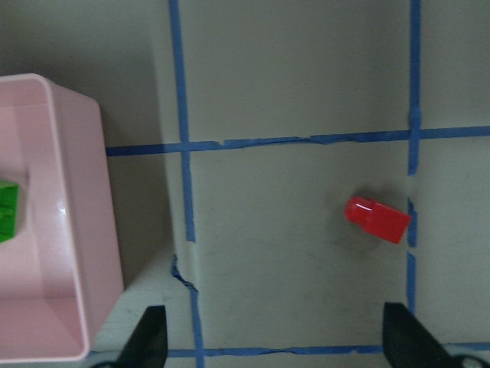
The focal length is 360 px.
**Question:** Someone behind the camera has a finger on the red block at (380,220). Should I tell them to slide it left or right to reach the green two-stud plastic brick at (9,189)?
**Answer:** Left.

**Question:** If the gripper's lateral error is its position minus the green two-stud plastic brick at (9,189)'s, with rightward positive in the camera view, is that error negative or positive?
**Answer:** Positive.

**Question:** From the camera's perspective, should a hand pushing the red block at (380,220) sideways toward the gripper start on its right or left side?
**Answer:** Right.

